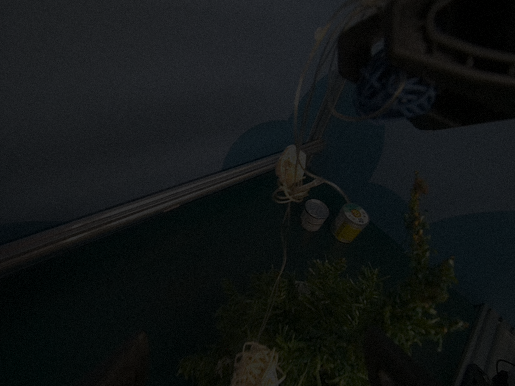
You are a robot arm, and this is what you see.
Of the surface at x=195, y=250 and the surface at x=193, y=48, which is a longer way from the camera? The surface at x=195, y=250.
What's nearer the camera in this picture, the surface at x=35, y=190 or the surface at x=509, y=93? The surface at x=509, y=93.
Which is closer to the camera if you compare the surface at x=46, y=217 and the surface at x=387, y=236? The surface at x=46, y=217.
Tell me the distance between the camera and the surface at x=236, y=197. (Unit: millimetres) Roughly 672 mm.
